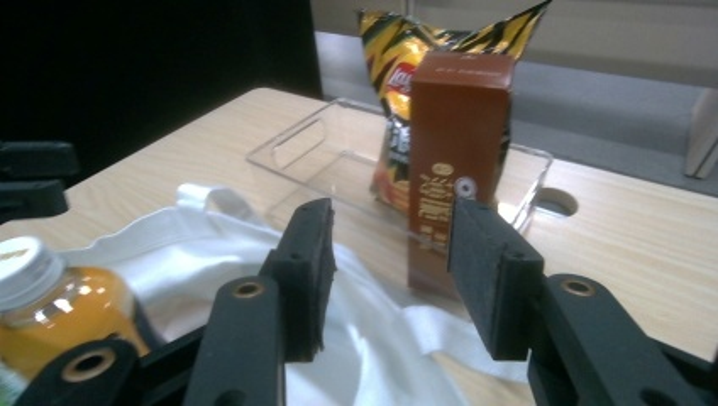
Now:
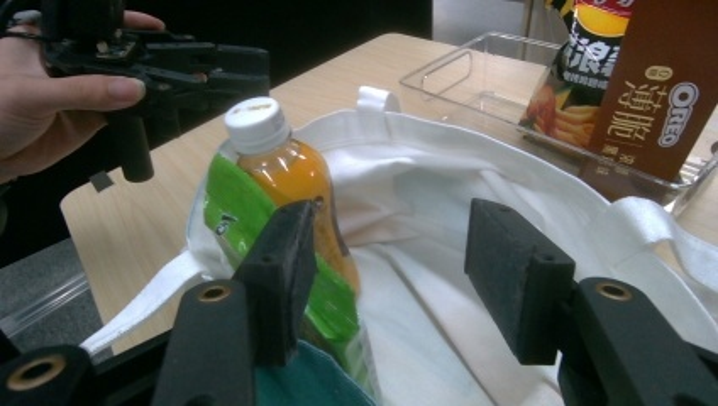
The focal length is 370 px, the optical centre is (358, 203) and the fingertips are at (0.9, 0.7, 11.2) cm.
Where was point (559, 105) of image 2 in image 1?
[391, 179]
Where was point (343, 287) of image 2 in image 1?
out of view
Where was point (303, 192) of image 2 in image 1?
[93, 330]
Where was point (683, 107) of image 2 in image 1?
[467, 196]
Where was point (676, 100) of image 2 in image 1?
[460, 191]
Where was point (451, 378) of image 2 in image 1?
out of view
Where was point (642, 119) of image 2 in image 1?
[442, 205]
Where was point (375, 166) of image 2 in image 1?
[202, 268]
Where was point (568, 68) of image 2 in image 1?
[390, 147]
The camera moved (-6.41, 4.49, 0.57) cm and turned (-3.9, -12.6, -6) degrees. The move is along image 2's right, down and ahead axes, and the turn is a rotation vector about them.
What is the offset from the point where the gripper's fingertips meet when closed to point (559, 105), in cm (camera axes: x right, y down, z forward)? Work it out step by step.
Match in image 1: (391, 179)
Lens distortion: small
Without the rotation = (391, 179) rotated by (3.9, 12.6, 6) degrees = (480, 160)
Parallax in x = 480 - 559 = -79 px
Pixels from centre = 480 - 358 = 122 px
Depth = (focal length × move right - pixels from centre × move ahead) / parallax = (370 × (-6.41) - 122 × 0.57) / (-79) = (-2371.7 - 69.54) / (-79) = -2441.24 / (-79) = 30.9 cm
Right of the camera ≈ 17.0 cm
Down from the camera ≈ -8.3 cm
Offset = (right, down, depth) - fingertips = (17.0, -8.3, 30.9) - (0.9, 0.7, 11.2) = (16.1, -9.0, 19.7) cm
Would the fingertips close on that exact spot? no
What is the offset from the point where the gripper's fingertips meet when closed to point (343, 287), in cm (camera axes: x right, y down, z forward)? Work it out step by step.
Match in image 1: out of view, so can't triangulate
Depth by eye ≈ 11.7 cm
Right of the camera = (x - centre x) × depth / focal length = (343 - 358) × 11.7 / 370 = -0.5 cm
Down from the camera = (y - centre y) × depth / focal length = (287 - 203) × 11.7 / 370 = 2.7 cm
Offset = (right, down, depth) - fingertips = (-0.5, 2.7, 11.7) - (0.9, 0.7, 11.2) = (-1.4, 2.0, 0.5) cm
Would the fingertips close on that exact spot? no
